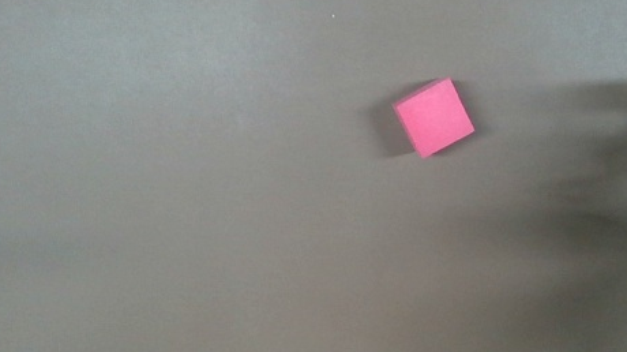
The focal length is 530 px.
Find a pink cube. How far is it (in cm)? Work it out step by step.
Location: (432, 115)
Endpoints: (420, 88), (448, 144)
Size in pixels = √((448 - 420)² + (144 - 88)²) = 63 px
Physical size ≈ 6.2 cm
Depth = focal length × physical size / size in pixels = 530 × 6.2 / 63 = 52.2 cm
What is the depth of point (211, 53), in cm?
56.8
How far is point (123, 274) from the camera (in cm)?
62.6
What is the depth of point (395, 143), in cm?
58.9
